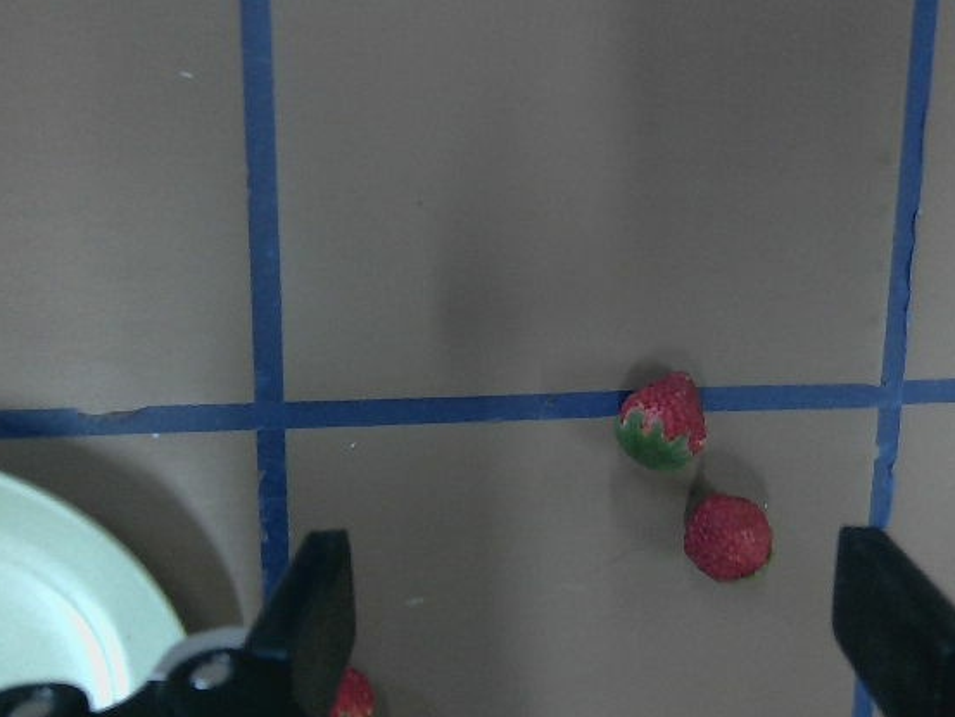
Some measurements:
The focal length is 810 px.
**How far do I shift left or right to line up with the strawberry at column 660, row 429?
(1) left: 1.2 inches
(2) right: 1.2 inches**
(2) right: 1.2 inches

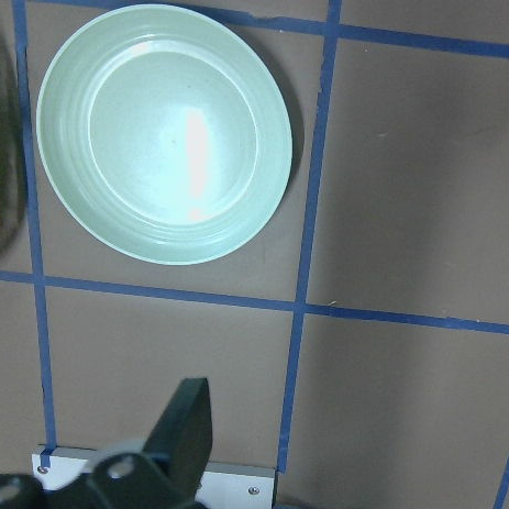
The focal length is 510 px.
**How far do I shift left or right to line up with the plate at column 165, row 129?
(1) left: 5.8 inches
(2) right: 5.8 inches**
(1) left: 5.8 inches

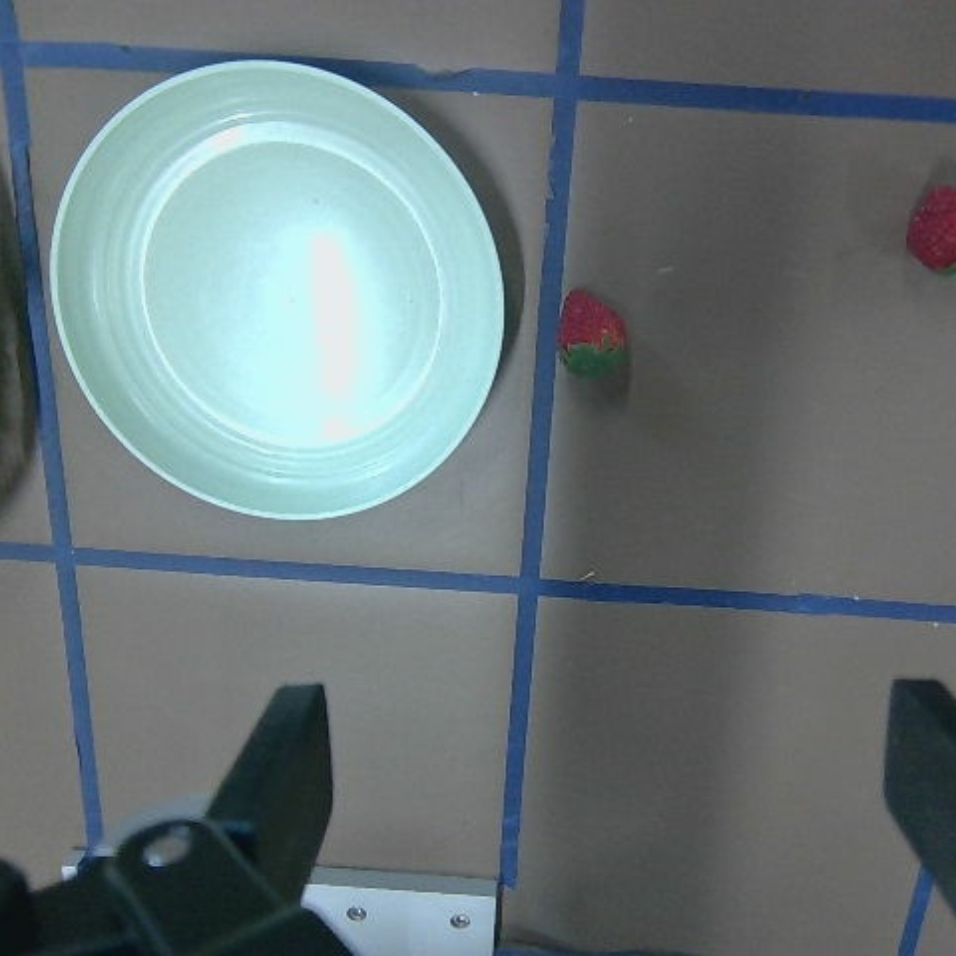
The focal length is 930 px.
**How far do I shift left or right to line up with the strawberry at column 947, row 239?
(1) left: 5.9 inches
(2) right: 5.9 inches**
(2) right: 5.9 inches

